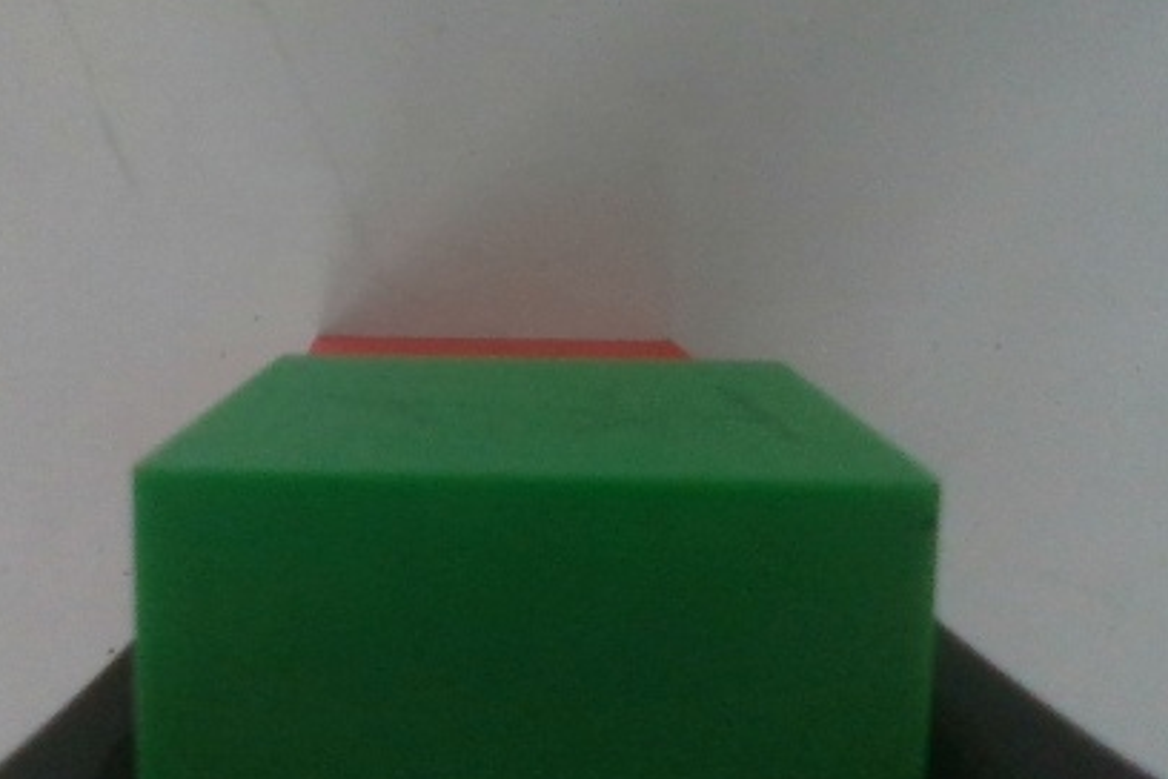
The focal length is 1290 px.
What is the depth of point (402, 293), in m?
0.174
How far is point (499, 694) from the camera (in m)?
0.088
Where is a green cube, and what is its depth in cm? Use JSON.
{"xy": [536, 585], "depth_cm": 8.7}
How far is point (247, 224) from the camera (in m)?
0.172
